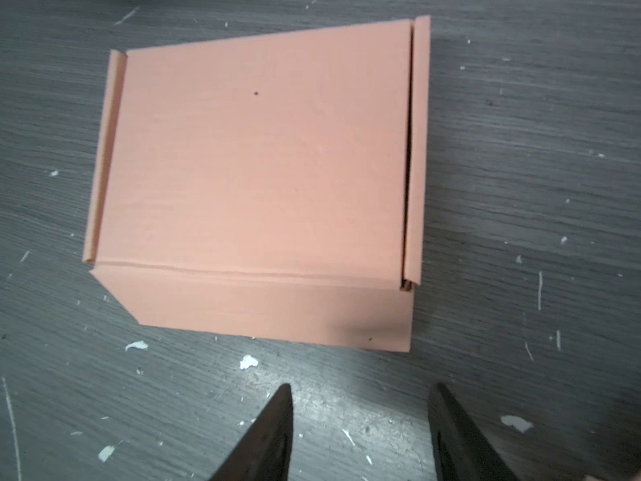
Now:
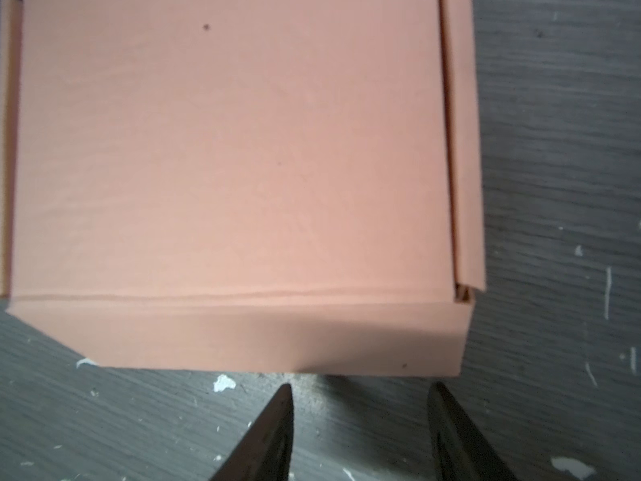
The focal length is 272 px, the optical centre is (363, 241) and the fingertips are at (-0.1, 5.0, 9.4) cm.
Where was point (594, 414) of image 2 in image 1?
[531, 382]
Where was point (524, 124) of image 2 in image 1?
[479, 167]
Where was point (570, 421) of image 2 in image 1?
[514, 387]
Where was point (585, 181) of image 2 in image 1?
[523, 209]
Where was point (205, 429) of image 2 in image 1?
[231, 400]
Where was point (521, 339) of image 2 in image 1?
[478, 325]
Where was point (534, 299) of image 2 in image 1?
[487, 295]
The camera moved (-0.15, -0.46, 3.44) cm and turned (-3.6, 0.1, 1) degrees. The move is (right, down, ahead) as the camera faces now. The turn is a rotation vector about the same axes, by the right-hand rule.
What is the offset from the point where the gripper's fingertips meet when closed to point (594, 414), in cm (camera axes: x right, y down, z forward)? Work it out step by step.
Same point in image 1: (531, 382)
Lens distortion: small
Corrected for the turn = (531, 382) rotated by (3.6, -0.1, -1) degrees = (528, 358)
Shift in x = 528 - 594 = -66 px
Pixels from centre = 528 - 363 = 165 px
Depth = (focal length × move right - pixels from centre × move ahead) / shift = (272 × (-0.15) - 165 × 3.44) / (-66) = (-40.8 - 567.6) / (-66) = -608.4 / (-66) = 9.2 cm
Right of the camera ≈ 7.9 cm
Down from the camera ≈ 5.5 cm
Offset = (right, down, depth) - fingertips = (7.9, 5.5, 9.2) - (-0.1, 5.0, 9.4) = (8.0, 0.5, -0.2) cm
Between the fingers? no
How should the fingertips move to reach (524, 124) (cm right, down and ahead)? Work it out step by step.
Same point in image 1: (479, 167)
Lens distortion: small
Corrected for the turn = (479, 167) rotated by (3.6, -0.1, -1) degrees = (479, 146)
Shift in x = 479 - 524 = -45 px
Pixels from centre = 479 - 363 = 116 px
Depth = (focal length × move right - pixels from centre × move ahead) / shift = (272 × (-0.15) - 116 × 3.44) / (-45) = (-40.8 - 399.04) / (-45) = -439.84 / (-45) = 9.8 cm
Right of the camera ≈ 5.8 cm
Down from the camera ≈ -4.0 cm
Offset = (right, down, depth) - fingertips = (5.8, -4.0, 9.8) - (-0.1, 5.0, 9.4) = (5.9, -9.0, 0.4) cm
Between the fingers? no
